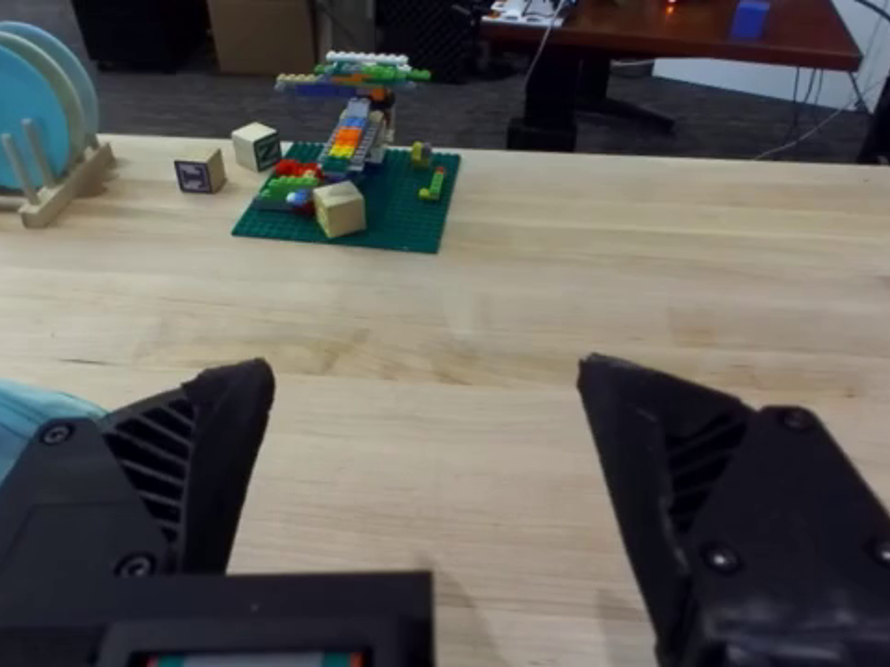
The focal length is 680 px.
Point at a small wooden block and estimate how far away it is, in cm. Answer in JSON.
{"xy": [201, 176], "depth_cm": 56.3}
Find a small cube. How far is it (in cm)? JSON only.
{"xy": [254, 139], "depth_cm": 58.5}
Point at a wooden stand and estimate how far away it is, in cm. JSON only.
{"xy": [39, 202], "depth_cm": 53.2}
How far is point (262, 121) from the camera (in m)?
2.821
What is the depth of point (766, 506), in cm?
11.6
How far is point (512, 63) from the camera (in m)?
3.306
